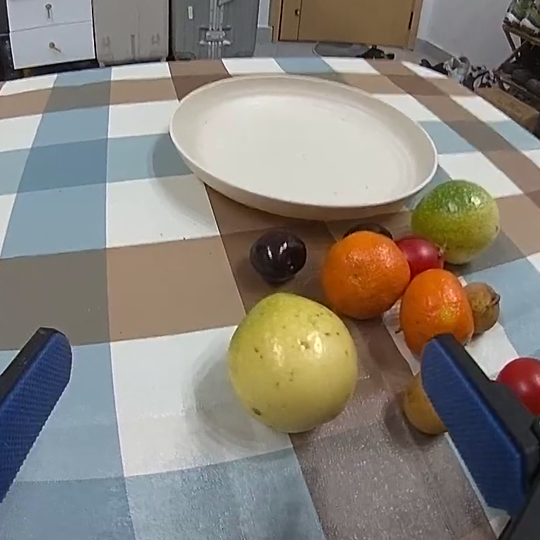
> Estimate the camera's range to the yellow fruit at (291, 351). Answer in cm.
17.6 cm.
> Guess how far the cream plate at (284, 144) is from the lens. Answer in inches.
16.5 in.
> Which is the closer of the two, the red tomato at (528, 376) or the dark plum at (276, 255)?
The red tomato.
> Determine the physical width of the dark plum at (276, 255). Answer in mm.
36 mm.
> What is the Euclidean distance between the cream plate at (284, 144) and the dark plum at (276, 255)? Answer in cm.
17.9 cm.
